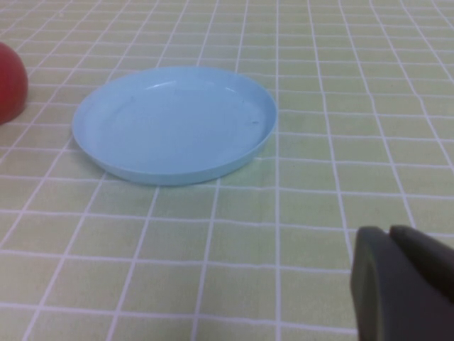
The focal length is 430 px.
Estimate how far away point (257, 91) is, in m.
0.456
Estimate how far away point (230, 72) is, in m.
0.482
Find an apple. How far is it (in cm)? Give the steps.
Pixel: (11, 81)
Opposite edges: (14, 51), (14, 118)
Size in pixels = 118 − 51 = 67 px
Actual size ≈ 6.8 cm
Distance from the camera = focal length × actual size / size in pixels = 430 × 6.8 / 67 = 43.6 cm
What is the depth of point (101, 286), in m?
0.284
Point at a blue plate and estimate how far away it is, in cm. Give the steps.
Pixel: (173, 124)
Opposite edges: (72, 131), (275, 121)
Size in pixels = √((275 − 72)² + (131 − 121)²) = 203 px
Actual size ≈ 18.9 cm
Distance from the camera = focal length × actual size / size in pixels = 430 × 18.9 / 203 = 40.0 cm
